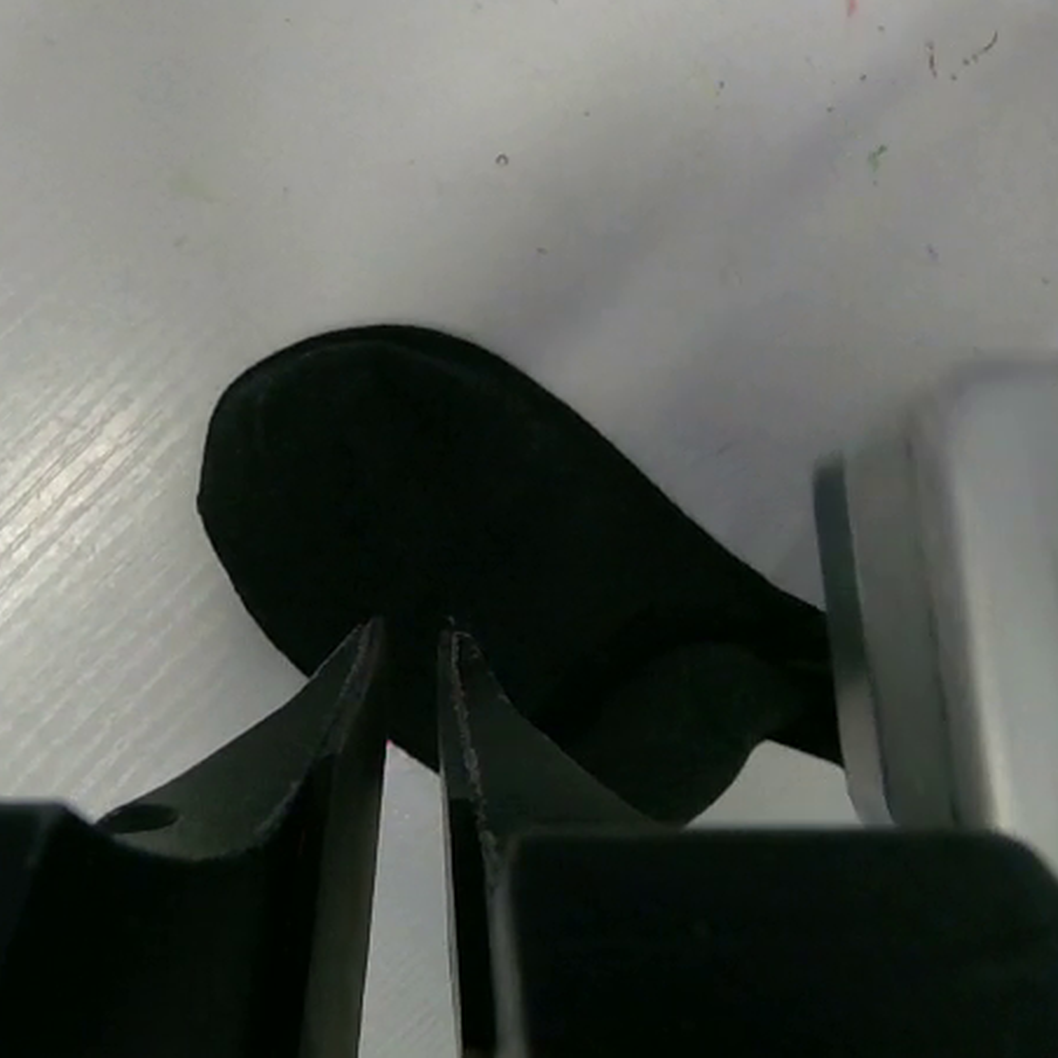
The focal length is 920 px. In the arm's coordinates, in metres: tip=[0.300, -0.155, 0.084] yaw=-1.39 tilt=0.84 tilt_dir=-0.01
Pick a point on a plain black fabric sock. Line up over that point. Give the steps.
Plain black fabric sock: at (392, 473)
Spot straight below the gripper: (364, 596)
Offset right in the image ≈ 0.006 m
Offset up in the image ≈ 0.028 m
Image right, in the arm's axes = (cos(yaw), sin(yaw)) = (cos(-1.39), sin(-1.39)) = (0.180, -0.984)
Image up, in the arm's axes = (-sin(yaw), cos(yaw)) = (0.984, 0.180)
Move = offset right × image right + offset up × image up = 0.006 × (0.180, -0.984) + 0.028 × (0.984, 0.180) = (0.029, -0.001) m
Goal = tip + move = (0.300, -0.155) + (0.029, -0.001) = (0.329, -0.156) m
Distance to move = √(0.029² + (-0.001)²) = 0.029 m
Lined up before moving (within 0.02 m)? 0.029 ≥ 0.02, so no
